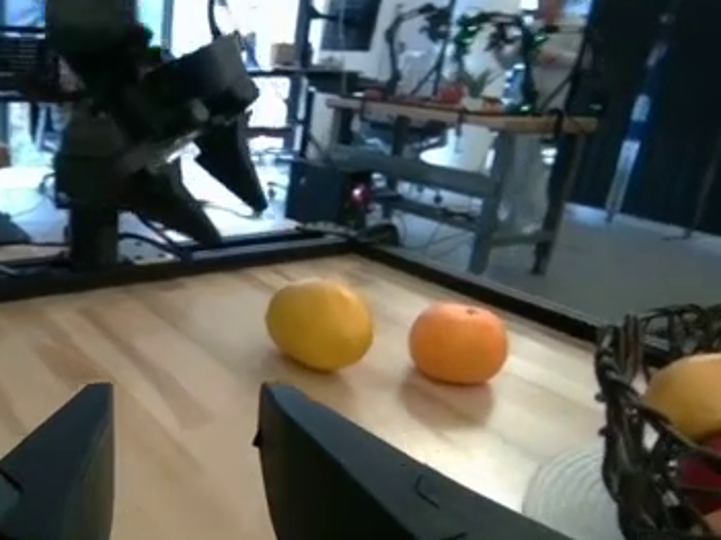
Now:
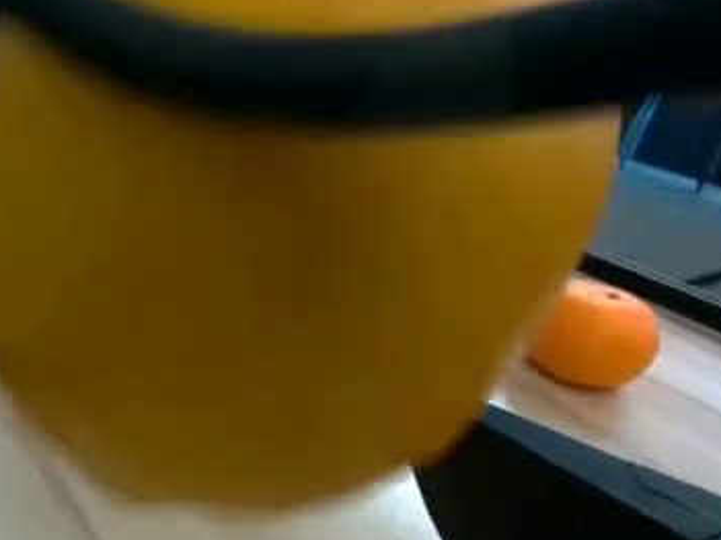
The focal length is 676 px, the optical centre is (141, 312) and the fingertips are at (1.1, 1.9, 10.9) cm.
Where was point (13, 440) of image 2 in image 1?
[8, 431]
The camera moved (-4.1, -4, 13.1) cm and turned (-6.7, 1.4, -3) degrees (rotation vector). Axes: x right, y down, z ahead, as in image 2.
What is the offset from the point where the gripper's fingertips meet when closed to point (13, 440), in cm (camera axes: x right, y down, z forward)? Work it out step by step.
In image 1: (8, 431)
Lens distortion: small
Corrected for the turn = (8, 431) rotated by (6.7, -1.4, 3) degrees = (-11, 344)
Shift in y = 344 - 440 = -96 px
Pixels from centre = 344 - 312 = 32 px
Depth = (focal length × move down - pixels from centre × move ahead) / shift = (676 × (-4) - 32 × 13.1) / (-96) = (-2704 - 419.2) / (-96) = -3123.2 / (-96) = 32.5 cm
Right of the camera = (x - centre x) × depth / focal length = (13 - 141) × 32.5 / 676 = -6.2 cm
Down from the camera = (y - centre y) × depth / focal length = (440 - 312) × 32.5 / 676 = 6.2 cm
From the fingertips = (right, down, depth) - fingertips = (-6.2, 6.2, 32.5) - (1.1, 1.9, 10.9) = (-7.3, 4.3, 21.6) cm
Between the fingers? no
